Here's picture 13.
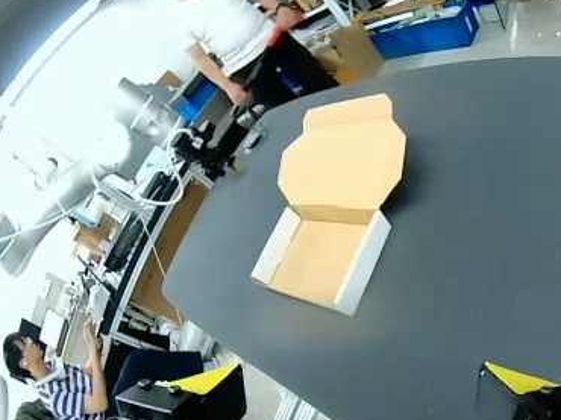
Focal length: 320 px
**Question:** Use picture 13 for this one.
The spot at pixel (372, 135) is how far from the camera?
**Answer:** 44.6 centimeters.

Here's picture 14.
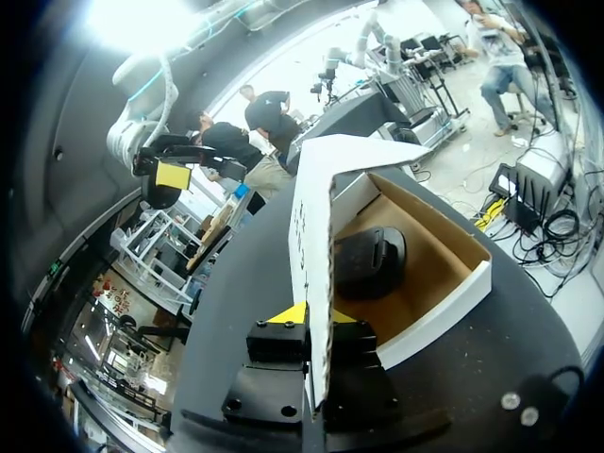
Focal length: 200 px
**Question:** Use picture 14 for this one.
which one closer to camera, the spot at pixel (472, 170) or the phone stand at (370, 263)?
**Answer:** The phone stand at (370, 263).

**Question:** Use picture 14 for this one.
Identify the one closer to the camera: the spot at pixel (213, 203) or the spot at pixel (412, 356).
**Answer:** The spot at pixel (412, 356).

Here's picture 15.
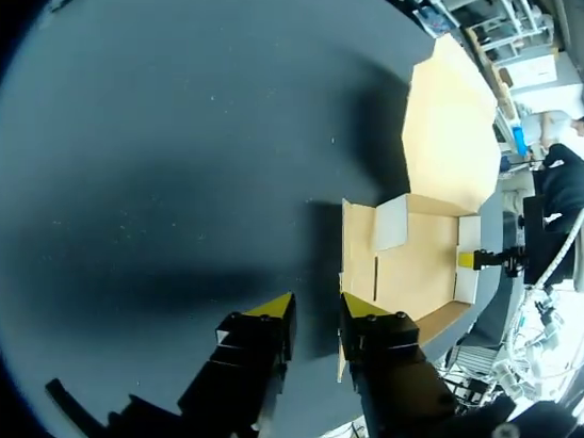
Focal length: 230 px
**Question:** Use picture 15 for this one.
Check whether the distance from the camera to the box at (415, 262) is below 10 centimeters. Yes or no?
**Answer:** No.

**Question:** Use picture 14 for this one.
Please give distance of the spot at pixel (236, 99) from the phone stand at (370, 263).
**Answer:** 465.9 centimeters.

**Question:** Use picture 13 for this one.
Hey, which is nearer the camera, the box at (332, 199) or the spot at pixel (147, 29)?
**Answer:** The box at (332, 199).

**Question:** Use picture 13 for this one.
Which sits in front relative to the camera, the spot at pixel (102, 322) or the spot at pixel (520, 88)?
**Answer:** The spot at pixel (520, 88).

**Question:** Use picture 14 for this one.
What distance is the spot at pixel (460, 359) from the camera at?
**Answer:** 8.5 centimeters.

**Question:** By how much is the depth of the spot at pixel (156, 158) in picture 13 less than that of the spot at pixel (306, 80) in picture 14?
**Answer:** 50.4 centimeters.

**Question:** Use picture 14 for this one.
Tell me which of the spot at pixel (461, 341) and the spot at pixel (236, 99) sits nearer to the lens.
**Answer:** The spot at pixel (461, 341).

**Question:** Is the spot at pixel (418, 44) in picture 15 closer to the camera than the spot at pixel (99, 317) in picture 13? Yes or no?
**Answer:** Yes.

